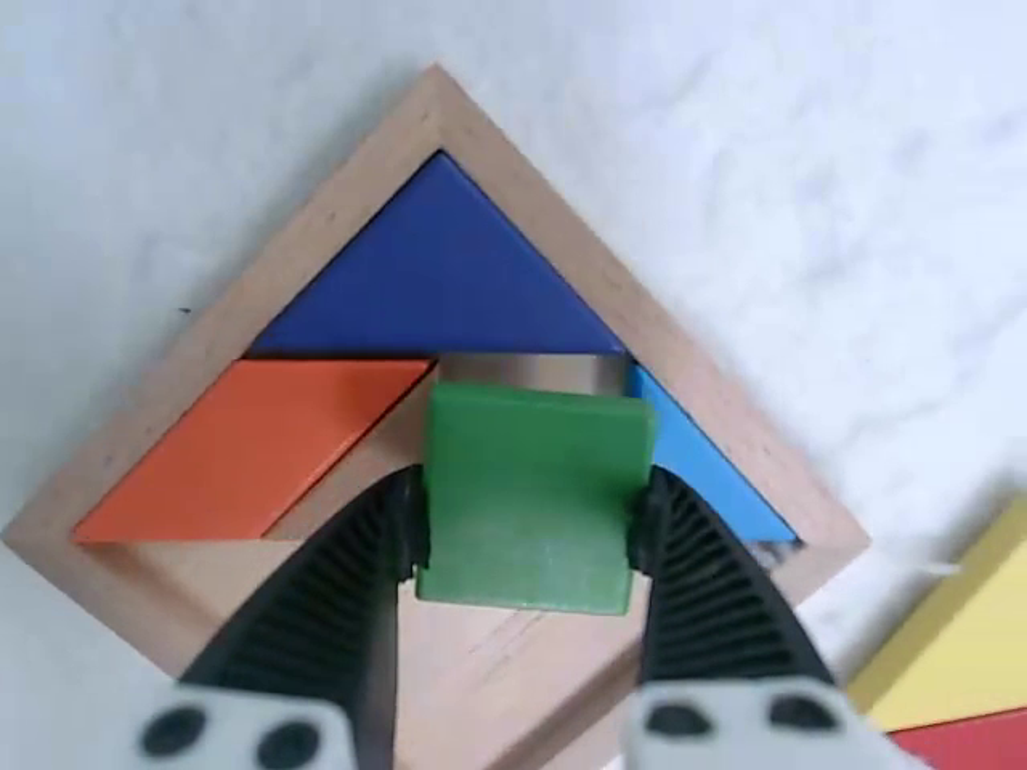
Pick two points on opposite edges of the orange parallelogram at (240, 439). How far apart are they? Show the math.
Real size: about 2.7 cm
Endpoints: (200, 397), (299, 500)
Apparent size = sqrt((299 - 200)^2 + (500 - 397)^2) = 143 px
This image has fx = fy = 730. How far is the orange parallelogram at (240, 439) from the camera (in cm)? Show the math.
Distance from the camera = focal length * real size / apparent size = 730 * 2.7 / 143 = 13.8 cm
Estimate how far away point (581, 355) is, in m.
0.143
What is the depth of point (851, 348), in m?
0.155
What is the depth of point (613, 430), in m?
0.122
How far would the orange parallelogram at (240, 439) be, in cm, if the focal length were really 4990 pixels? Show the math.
Distance from the camera = focal length * real size / apparent size = 4990 * 2.7 / 143 = 94.2 cm
